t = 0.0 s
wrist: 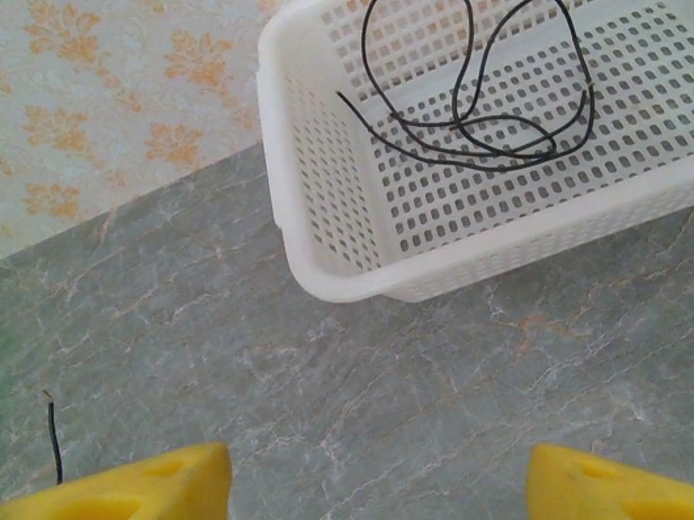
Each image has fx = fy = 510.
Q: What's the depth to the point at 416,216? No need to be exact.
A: 38 centimeters.
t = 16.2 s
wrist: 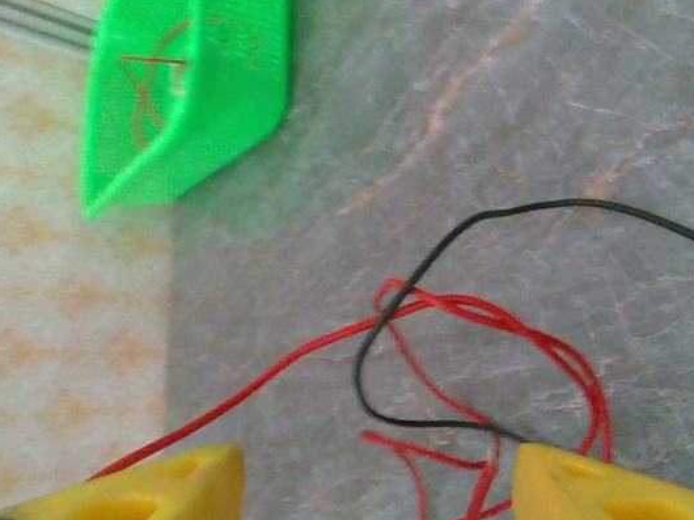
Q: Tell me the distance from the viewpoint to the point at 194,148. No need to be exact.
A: 44 centimeters.
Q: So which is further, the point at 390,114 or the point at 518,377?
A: The point at 390,114.
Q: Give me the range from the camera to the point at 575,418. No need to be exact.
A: 21 centimeters.
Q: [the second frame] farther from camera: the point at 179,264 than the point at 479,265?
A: Yes.
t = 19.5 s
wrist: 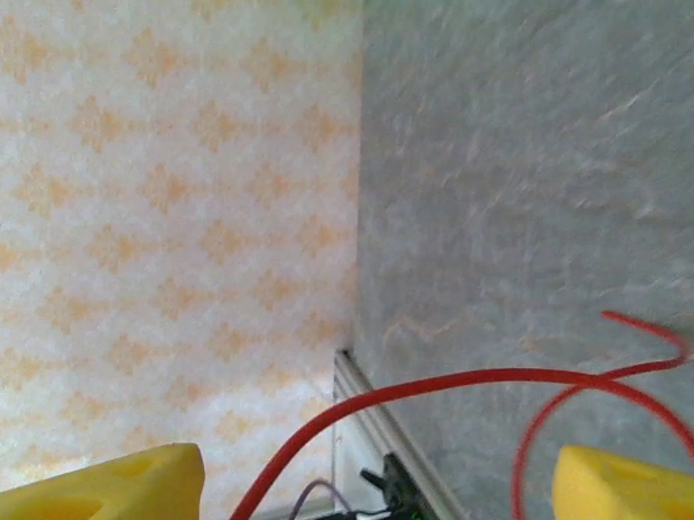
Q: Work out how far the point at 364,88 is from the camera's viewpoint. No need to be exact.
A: 57 centimeters.
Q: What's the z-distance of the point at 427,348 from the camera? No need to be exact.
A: 47 centimeters.
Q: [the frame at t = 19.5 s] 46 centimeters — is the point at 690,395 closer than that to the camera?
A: Yes.
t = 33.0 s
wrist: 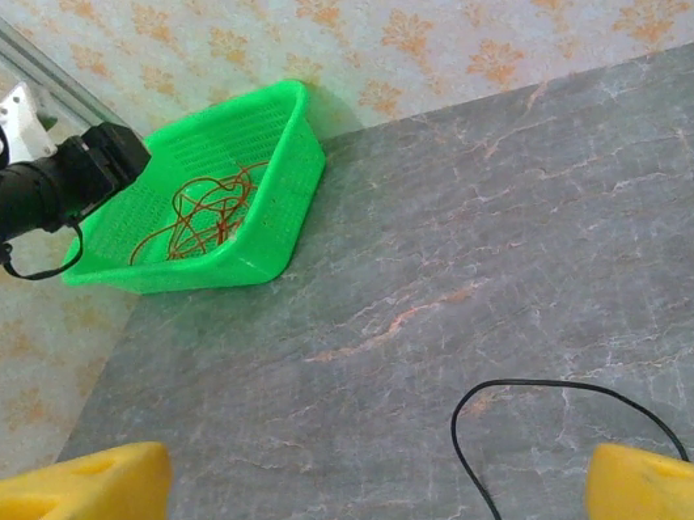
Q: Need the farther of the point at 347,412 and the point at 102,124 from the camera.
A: The point at 102,124.
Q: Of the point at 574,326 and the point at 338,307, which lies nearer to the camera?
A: The point at 574,326.
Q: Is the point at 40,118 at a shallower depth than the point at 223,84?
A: Yes.
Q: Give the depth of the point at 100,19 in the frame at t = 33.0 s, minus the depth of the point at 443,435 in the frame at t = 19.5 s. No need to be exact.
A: 19 centimeters.
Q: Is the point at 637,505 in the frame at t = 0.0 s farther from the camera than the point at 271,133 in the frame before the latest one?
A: No.
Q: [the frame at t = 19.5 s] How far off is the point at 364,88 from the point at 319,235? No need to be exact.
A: 21 centimeters.
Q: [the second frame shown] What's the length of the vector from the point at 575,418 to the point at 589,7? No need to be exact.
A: 18 centimeters.
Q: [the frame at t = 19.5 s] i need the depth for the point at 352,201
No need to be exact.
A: 70 centimeters.
